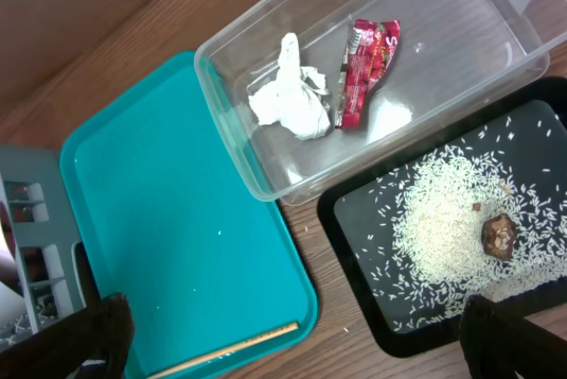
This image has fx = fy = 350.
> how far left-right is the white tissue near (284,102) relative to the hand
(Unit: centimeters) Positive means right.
-1.4
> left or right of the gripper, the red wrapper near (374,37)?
right
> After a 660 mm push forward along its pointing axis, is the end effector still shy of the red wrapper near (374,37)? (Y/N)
N
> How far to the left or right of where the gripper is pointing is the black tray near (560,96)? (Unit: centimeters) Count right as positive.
+25.5
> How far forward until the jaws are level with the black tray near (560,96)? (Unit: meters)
0.267
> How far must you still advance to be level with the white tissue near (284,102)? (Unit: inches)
12.8
